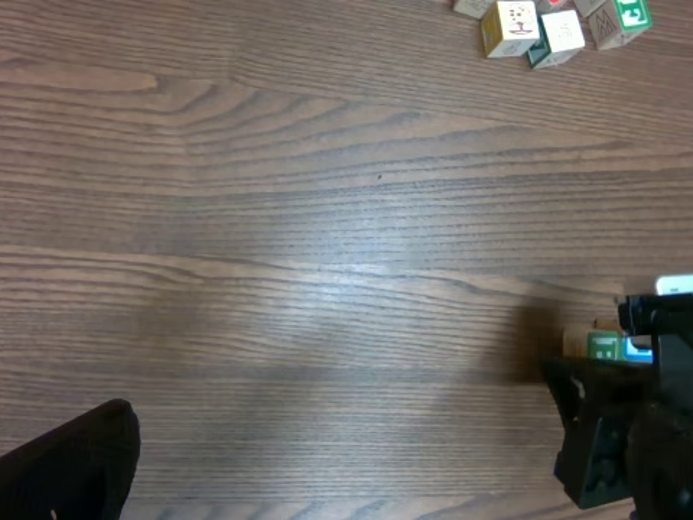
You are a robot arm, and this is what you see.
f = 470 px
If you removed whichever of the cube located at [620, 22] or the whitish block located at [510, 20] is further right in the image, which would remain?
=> the whitish block
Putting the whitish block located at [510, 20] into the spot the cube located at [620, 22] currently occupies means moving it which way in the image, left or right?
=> right
